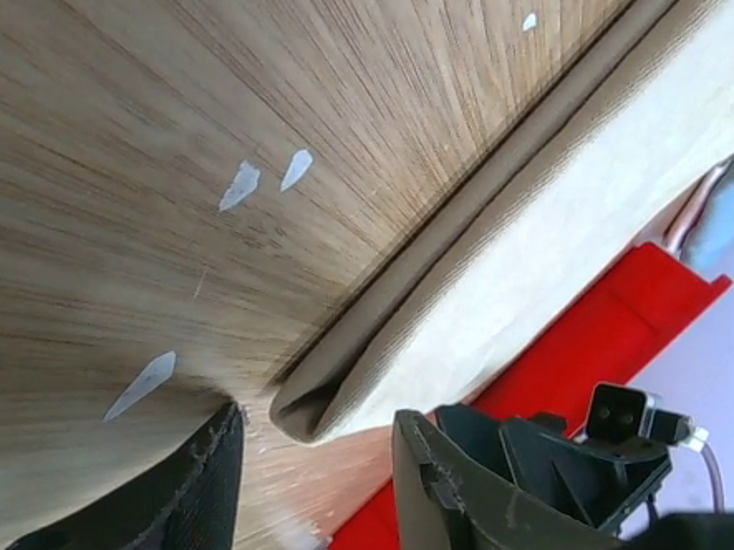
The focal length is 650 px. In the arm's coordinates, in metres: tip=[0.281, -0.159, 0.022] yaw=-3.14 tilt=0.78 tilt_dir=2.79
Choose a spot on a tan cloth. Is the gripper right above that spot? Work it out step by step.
Tan cloth: at (618, 139)
Going straight down, the gripper lands at: (290, 387)
Error right in the image ≈ 0.095 m
Error up in the image ≈ 0.024 m
Image right, in the arm's axes = (cos(yaw), sin(yaw)) = (cos(-3.14), sin(-3.14)) = (-1.000, -0.002)
Image up, in the arm's axes = (-sin(yaw), cos(yaw)) = (0.002, -1.000)
Move = error right * image right + error up * image up = 0.095 * (-1.000, -0.002) + 0.024 * (0.002, -1.000) = (-0.095, -0.024) m
New position = tip + move = (0.281, -0.159) + (-0.095, -0.024) = (0.186, -0.183) m
Distance to move = sqrt((-0.095)^2 + (-0.024)^2) = 0.098 m
Lined up (within 0.02 m)? 0.098 >= 0.02, so no
